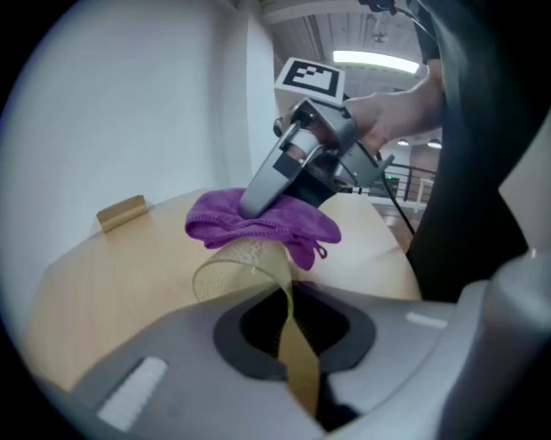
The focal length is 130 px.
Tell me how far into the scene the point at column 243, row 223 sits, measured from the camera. About 5.1 inches.
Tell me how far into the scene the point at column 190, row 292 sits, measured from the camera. About 5.6 inches.
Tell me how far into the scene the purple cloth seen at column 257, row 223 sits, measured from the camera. About 5.0 inches.
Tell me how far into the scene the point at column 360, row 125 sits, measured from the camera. About 3.9 inches.
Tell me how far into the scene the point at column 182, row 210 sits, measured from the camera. About 16.6 inches.
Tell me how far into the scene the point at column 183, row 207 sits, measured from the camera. About 18.2 inches.
